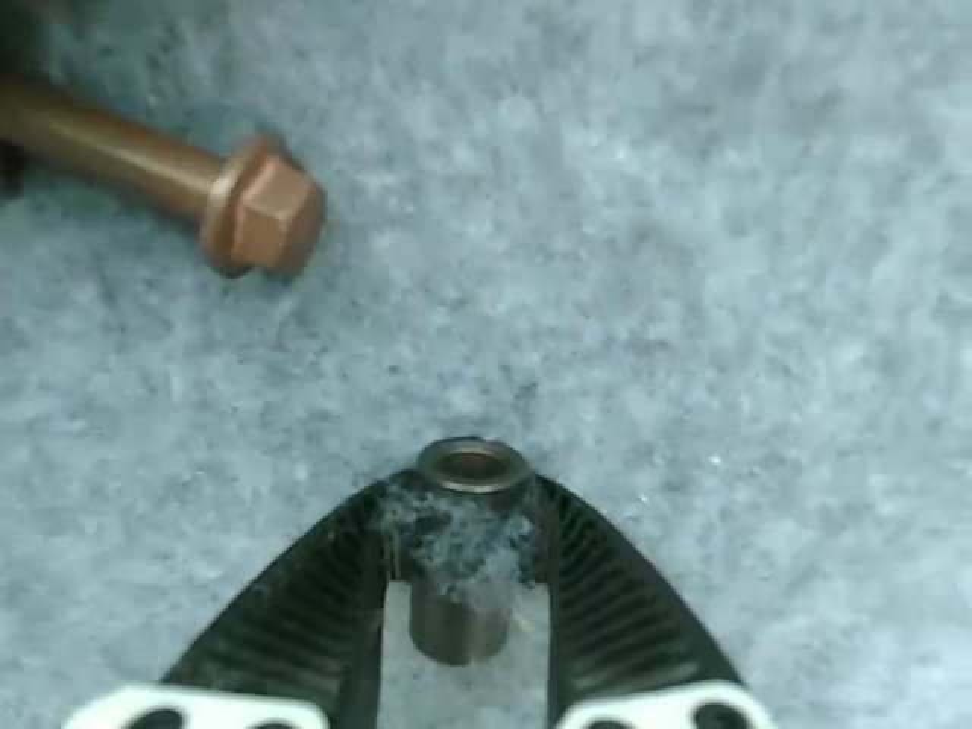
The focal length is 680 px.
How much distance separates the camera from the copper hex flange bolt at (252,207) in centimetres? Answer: Roughly 8.9 cm.
